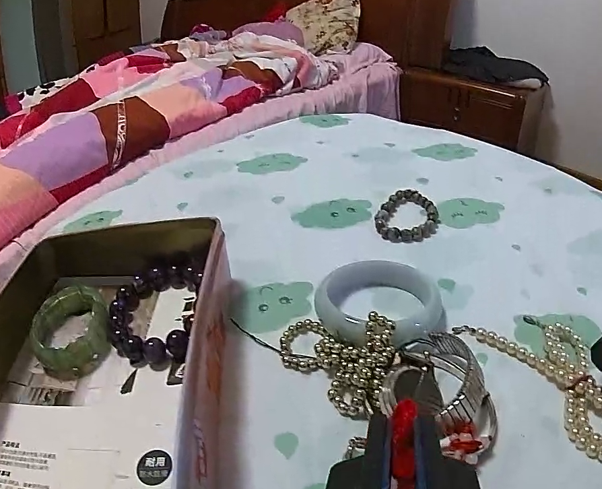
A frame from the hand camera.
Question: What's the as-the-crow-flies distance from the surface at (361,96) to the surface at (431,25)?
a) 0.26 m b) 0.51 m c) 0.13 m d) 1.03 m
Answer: b

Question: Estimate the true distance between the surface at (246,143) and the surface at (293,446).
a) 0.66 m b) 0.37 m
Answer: b

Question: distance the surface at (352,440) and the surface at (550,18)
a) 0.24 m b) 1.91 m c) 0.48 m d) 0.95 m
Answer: b

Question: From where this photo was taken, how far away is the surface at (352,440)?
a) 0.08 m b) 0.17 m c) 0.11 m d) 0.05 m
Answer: b

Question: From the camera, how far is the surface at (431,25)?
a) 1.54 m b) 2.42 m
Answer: a

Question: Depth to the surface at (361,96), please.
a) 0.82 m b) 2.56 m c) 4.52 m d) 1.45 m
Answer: d

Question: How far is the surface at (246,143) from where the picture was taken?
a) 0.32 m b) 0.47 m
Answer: b

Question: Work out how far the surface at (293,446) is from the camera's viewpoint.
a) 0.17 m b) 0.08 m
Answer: a

